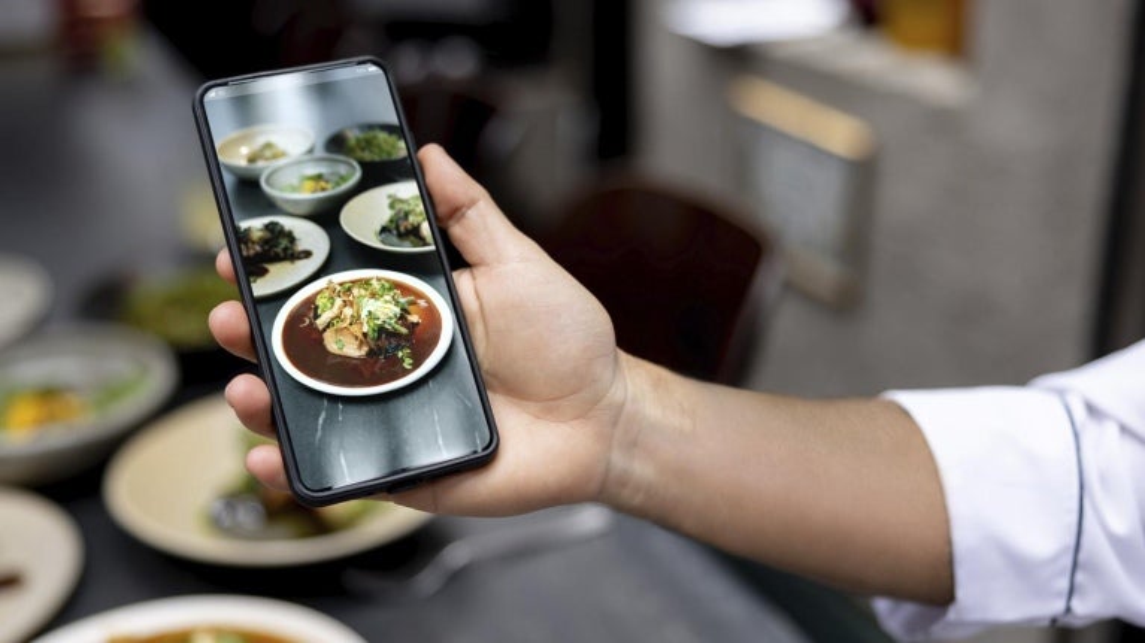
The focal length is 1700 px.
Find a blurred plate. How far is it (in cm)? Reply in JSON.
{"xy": [199, 476], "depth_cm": 137.6}
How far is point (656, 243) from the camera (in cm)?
174.5
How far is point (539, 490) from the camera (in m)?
1.009
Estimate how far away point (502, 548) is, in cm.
127.3
